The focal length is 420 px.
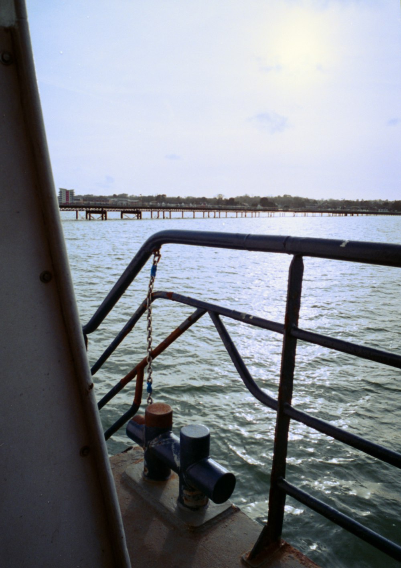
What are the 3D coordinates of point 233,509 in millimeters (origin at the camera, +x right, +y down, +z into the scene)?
(171, 1181, 2213)

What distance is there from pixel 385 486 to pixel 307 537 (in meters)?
1.66

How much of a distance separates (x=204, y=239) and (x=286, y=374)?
2.18ft

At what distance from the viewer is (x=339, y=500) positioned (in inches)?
206

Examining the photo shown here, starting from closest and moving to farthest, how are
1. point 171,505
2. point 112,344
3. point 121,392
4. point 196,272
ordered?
point 171,505
point 112,344
point 121,392
point 196,272

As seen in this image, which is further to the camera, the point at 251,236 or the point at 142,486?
the point at 142,486

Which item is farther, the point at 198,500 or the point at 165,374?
the point at 165,374

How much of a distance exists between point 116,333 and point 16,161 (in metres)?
11.1

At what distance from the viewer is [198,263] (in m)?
32.4

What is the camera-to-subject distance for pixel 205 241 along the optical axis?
1.83 m

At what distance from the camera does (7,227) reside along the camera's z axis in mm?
897

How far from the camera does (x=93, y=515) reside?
108 cm

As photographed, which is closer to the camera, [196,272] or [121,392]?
[121,392]

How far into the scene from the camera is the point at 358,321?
14.6 m

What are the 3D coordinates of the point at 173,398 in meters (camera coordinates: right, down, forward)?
(-0.51, 2.17, 8.02)

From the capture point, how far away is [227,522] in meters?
2.11

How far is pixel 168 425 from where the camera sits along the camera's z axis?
236 centimetres

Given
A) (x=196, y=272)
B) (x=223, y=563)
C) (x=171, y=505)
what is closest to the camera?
(x=223, y=563)

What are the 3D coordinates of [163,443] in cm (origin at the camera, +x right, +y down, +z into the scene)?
(-20, 87, 229)

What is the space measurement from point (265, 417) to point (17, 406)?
22.8 ft

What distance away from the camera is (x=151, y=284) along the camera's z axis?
2344mm

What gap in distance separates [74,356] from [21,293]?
200 mm

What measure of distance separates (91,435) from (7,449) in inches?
7.9
